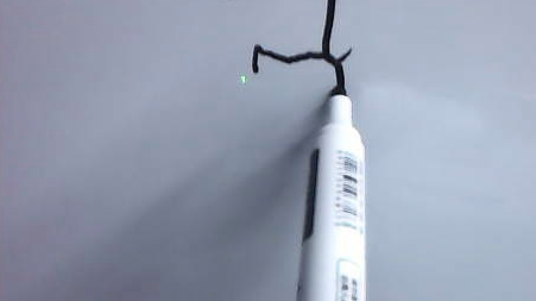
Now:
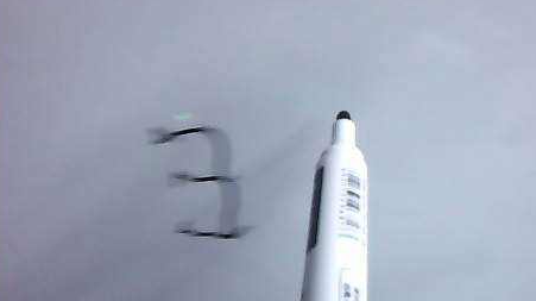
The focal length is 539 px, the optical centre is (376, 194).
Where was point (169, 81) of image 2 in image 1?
out of view
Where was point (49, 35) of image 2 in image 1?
out of view
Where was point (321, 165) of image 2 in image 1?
moved
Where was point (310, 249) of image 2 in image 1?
moved
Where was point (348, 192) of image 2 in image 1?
moved
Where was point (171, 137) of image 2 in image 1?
out of view
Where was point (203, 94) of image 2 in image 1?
out of view
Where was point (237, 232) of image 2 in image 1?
hidden
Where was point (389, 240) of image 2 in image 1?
out of view
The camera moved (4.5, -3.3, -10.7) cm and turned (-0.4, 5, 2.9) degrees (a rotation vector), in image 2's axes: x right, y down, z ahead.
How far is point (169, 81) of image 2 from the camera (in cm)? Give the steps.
Match in image 1: out of view, so can't triangulate
Depth: about 24.9 cm
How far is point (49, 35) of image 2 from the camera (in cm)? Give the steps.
Match in image 1: out of view, so can't triangulate
Depth: about 25.1 cm
